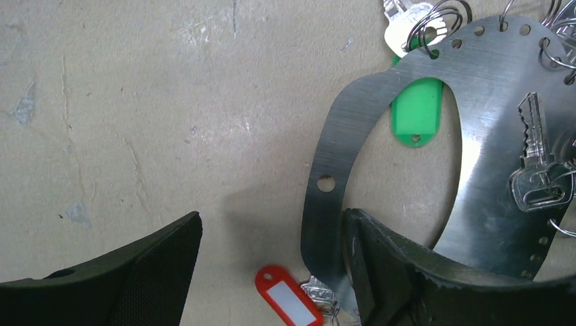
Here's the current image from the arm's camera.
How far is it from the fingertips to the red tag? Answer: 55 mm
